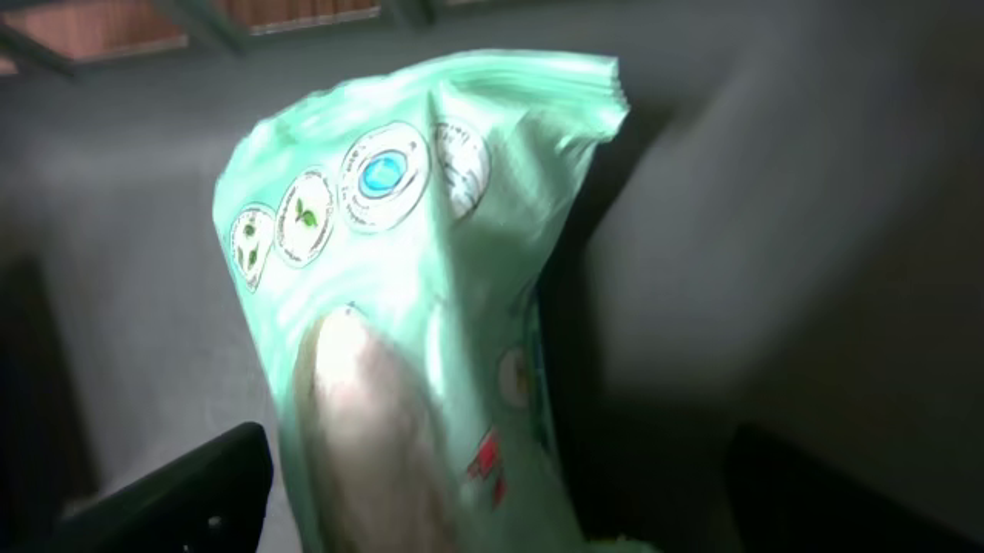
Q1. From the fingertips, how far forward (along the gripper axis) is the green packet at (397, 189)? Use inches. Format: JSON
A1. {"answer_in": 0.5}

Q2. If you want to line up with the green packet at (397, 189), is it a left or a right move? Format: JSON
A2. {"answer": "left"}

